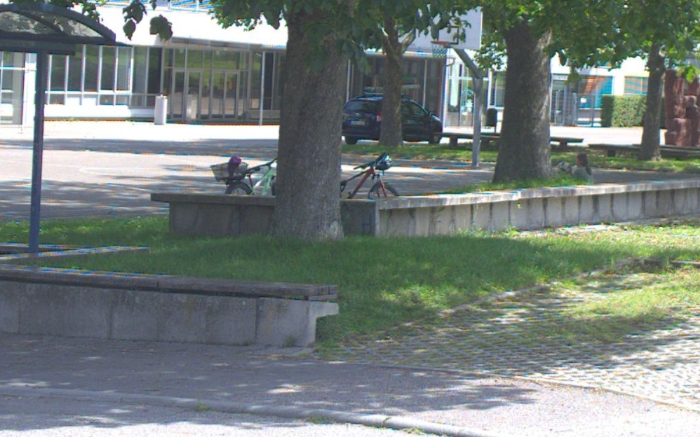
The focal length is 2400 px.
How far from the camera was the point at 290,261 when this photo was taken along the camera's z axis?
18657 mm

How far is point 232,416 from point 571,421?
1952 mm

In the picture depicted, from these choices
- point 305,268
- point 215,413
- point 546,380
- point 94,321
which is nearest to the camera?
point 215,413

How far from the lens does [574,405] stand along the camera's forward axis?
13676mm

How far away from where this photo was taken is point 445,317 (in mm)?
17272

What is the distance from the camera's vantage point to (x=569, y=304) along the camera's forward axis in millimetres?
18169

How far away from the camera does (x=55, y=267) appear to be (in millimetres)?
18437

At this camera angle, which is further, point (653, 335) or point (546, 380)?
point (653, 335)

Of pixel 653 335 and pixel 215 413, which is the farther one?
pixel 653 335

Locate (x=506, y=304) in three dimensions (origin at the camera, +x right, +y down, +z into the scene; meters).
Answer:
(1.17, 0.64, 17.95)

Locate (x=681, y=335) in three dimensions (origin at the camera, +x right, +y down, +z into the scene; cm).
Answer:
(227, 80, 1653)

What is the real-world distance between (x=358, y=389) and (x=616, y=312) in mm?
3778

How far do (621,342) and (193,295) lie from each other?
2949 mm

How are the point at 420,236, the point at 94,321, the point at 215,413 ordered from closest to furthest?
the point at 215,413 → the point at 94,321 → the point at 420,236

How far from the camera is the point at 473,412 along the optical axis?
1328cm

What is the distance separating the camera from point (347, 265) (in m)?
18.2

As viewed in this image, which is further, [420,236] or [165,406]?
[420,236]

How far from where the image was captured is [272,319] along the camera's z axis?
16251 mm

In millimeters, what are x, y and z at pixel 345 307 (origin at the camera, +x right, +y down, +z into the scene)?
(-31, 600, 16218)

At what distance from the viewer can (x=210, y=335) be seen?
54.1 ft

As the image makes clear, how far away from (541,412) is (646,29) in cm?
818

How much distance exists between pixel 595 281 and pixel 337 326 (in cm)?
378

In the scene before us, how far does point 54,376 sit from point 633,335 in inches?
161
